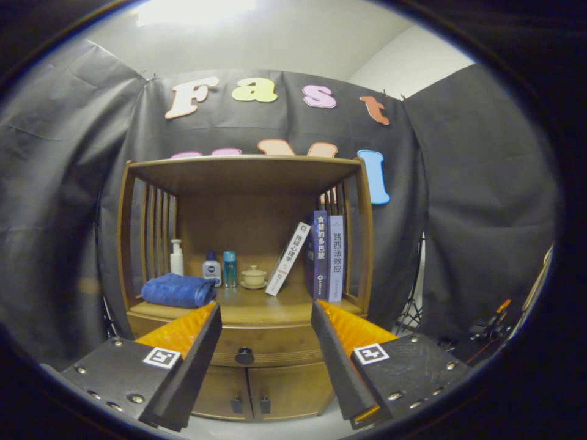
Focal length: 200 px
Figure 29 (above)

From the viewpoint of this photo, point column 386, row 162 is 94.6 centimeters away.
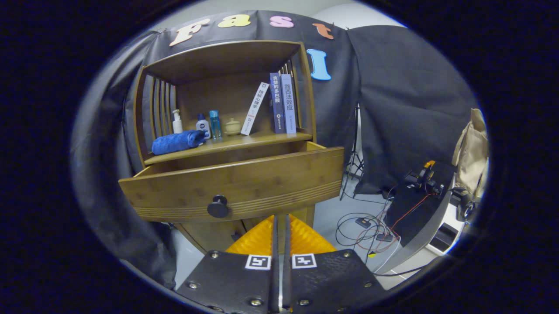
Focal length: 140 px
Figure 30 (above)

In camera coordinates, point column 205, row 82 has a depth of 52.5 centimeters.
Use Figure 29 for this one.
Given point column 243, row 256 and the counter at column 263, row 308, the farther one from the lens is point column 243, row 256.
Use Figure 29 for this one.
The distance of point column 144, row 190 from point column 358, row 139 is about 96.8 centimeters.
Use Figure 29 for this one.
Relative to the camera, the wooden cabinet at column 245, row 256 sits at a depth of 69.0 centimeters.
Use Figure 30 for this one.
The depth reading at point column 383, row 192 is 100.0 centimeters.
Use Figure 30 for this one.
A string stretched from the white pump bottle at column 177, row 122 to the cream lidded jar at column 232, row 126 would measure 26.7 centimeters.
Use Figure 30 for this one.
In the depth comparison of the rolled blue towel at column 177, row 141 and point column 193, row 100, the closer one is the rolled blue towel at column 177, row 141.
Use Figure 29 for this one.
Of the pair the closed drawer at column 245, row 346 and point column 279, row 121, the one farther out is point column 279, row 121.
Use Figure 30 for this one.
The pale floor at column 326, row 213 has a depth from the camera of 93.6 centimeters.
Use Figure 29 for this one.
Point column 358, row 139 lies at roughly 92.5 centimeters from the camera.
